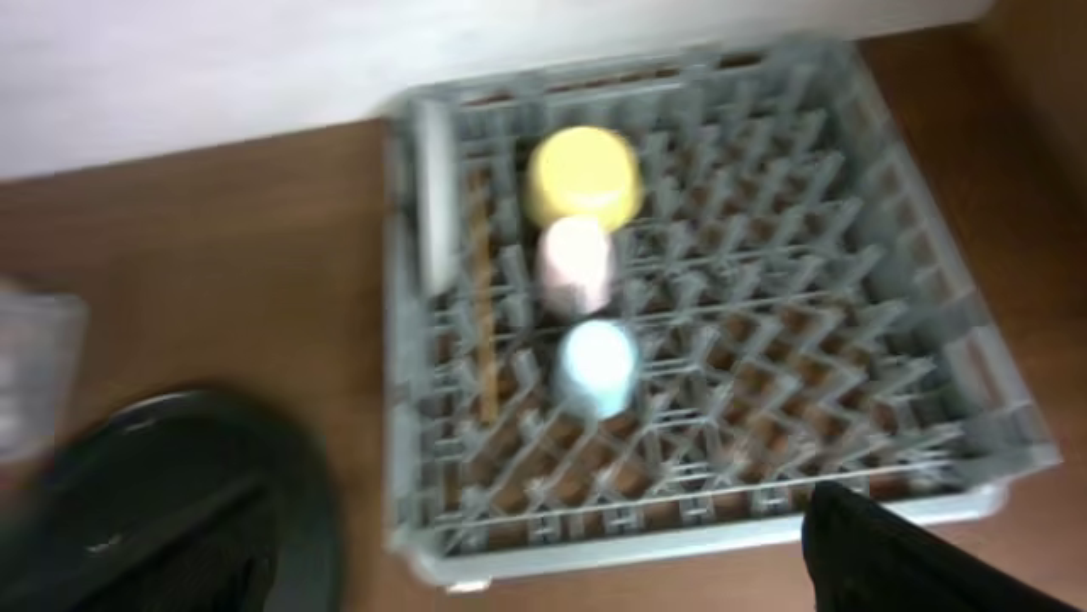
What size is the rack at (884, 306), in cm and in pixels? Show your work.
Physical size ~ 49.7 cm
Edges: (386, 346), (963, 264)
Size in the image = sqrt((963 - 386)**2 + (346 - 264)**2) = 583 px
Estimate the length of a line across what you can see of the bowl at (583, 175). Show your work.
Physical size ~ 11.4 cm
Edges: (527, 179), (641, 179)
Size in the image = 641 - 527 = 114 px
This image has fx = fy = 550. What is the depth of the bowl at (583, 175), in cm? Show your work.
Distance = focal length * physical size / size in the image = 550 * 11.4 / 114 = 55.0 cm
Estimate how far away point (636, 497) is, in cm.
49.2
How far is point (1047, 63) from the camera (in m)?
0.634
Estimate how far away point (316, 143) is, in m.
0.713
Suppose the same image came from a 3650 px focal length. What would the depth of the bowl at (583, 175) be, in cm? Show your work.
Distance = focal length * physical size / size in the image = 3650 * 11.4 / 114 = 365.0 cm
